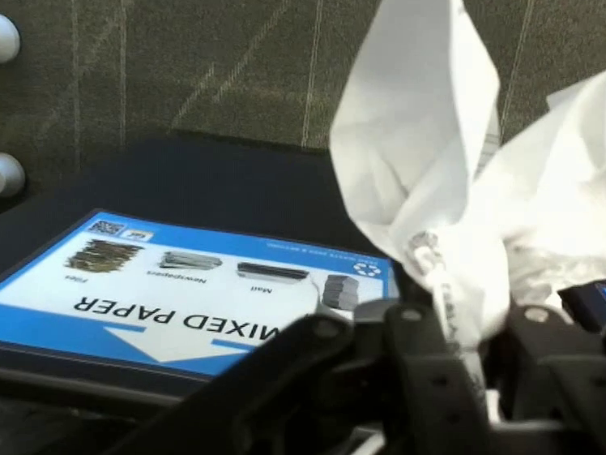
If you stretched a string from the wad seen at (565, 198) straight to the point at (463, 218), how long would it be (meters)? About 0.028 meters
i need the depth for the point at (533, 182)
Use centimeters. About 13.6 centimeters
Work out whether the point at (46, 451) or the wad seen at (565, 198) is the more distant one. The point at (46, 451)
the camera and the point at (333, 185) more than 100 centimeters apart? No
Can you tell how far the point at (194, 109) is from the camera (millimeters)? About 967 millimeters
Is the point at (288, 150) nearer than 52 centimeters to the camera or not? No
